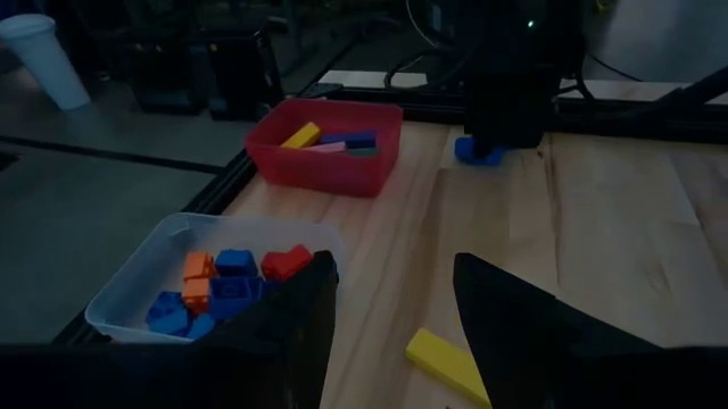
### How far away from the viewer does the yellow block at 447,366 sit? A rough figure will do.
Close to 0.3 metres.

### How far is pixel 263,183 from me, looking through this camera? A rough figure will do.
It's about 0.5 metres away.

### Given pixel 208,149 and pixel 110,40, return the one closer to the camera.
Going with pixel 208,149.

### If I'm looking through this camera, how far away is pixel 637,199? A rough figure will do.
That's 0.4 metres.

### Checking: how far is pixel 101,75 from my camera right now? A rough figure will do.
Around 3.2 metres.

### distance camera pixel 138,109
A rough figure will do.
That's 2.9 metres.

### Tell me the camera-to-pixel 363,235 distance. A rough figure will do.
The camera is 0.4 metres from pixel 363,235.

